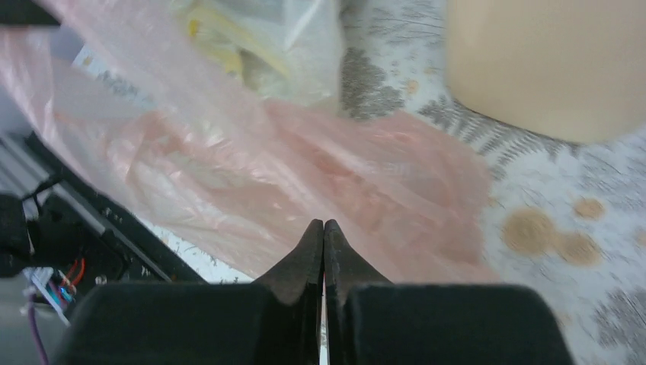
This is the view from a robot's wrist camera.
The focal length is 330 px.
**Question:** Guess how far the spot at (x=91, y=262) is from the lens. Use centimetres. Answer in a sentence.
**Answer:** The estimated depth of the spot at (x=91, y=262) from the camera is 44.5 centimetres.

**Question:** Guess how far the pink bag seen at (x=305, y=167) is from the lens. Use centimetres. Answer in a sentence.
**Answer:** The estimated depth of the pink bag seen at (x=305, y=167) from the camera is 20.9 centimetres.

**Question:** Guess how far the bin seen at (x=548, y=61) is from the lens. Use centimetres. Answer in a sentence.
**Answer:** The estimated depth of the bin seen at (x=548, y=61) from the camera is 22.1 centimetres.

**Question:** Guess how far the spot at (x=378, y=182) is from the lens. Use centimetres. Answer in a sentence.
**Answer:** The estimated depth of the spot at (x=378, y=182) from the camera is 21.8 centimetres.

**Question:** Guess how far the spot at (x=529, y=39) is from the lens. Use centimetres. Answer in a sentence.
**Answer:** The estimated depth of the spot at (x=529, y=39) from the camera is 21.3 centimetres.

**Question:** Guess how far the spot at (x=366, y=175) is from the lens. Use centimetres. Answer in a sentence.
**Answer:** The estimated depth of the spot at (x=366, y=175) from the camera is 21.5 centimetres.

